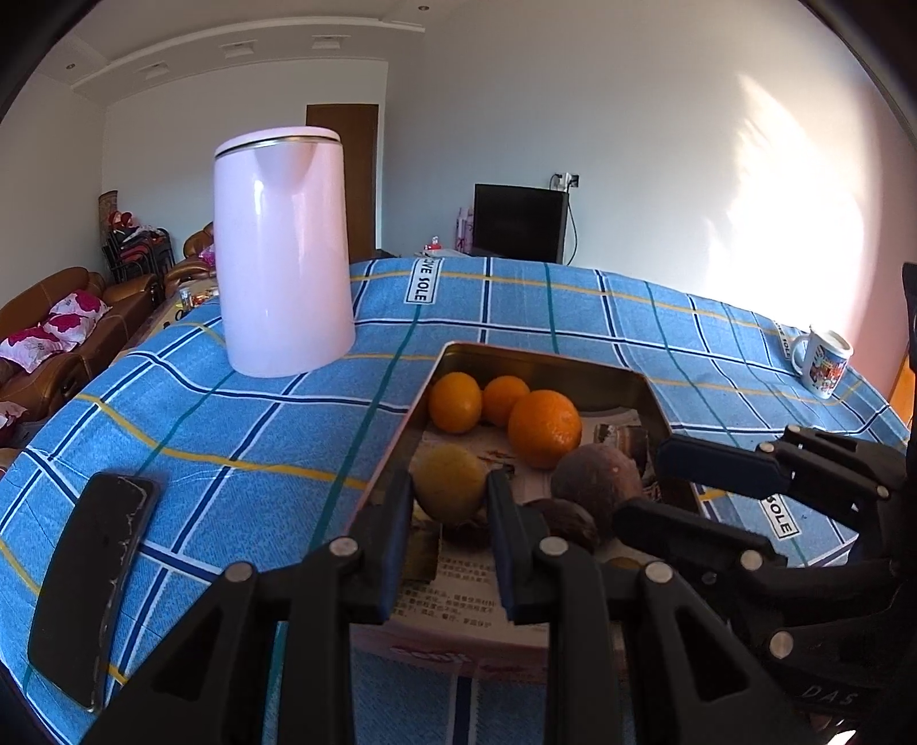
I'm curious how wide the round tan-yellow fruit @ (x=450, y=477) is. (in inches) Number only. 1.0
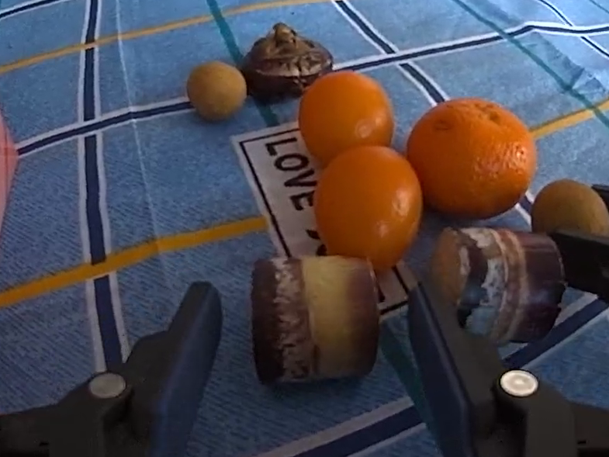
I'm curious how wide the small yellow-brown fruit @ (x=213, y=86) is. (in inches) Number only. 1.0
